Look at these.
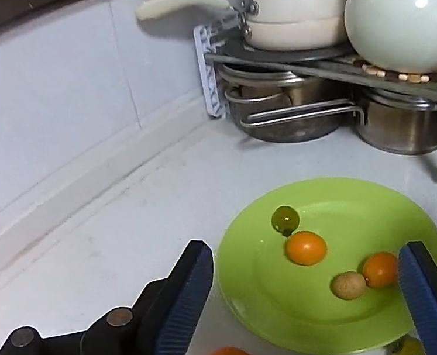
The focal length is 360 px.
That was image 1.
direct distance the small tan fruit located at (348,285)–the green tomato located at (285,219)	0.102 metres
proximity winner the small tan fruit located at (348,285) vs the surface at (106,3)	The small tan fruit located at (348,285)
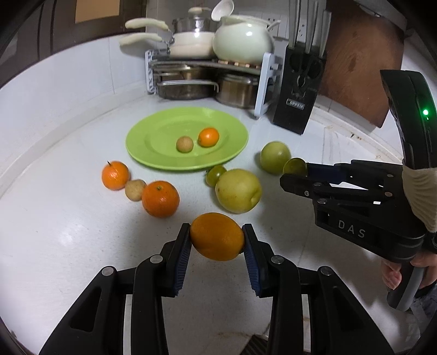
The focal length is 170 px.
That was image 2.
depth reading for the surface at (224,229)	0.102 metres
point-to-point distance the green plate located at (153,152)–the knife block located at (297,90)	0.325 metres
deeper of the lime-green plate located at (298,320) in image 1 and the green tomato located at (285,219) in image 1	The green tomato
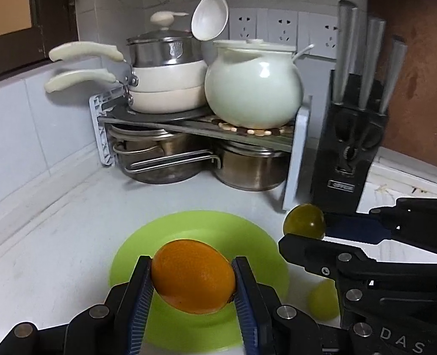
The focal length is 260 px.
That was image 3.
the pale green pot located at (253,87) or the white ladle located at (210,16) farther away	The white ladle
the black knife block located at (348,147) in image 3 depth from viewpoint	0.337 metres
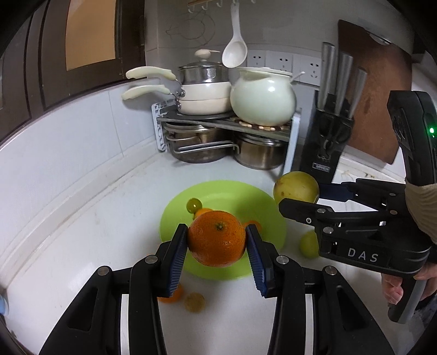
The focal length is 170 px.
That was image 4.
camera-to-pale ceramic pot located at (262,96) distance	0.288 metres
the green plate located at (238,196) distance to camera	0.346 metres
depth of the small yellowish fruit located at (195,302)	0.169 metres
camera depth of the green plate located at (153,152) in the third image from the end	0.250 metres
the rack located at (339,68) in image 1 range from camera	0.405 metres
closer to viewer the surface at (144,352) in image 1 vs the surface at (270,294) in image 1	The surface at (144,352) in image 1
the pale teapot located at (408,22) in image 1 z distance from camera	0.303 metres
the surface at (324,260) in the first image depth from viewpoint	0.335 metres
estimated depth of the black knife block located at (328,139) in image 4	0.279 metres
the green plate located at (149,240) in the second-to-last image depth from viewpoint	0.345 metres
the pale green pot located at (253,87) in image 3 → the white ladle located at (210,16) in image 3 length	0.182 metres
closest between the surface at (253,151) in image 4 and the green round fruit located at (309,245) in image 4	The green round fruit located at (309,245) in image 4
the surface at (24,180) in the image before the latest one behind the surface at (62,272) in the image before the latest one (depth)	0.076 metres
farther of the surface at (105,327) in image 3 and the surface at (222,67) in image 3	The surface at (222,67) in image 3
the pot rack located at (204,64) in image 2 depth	0.338 metres
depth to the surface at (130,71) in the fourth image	0.293 metres
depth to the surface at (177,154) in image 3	0.448 metres
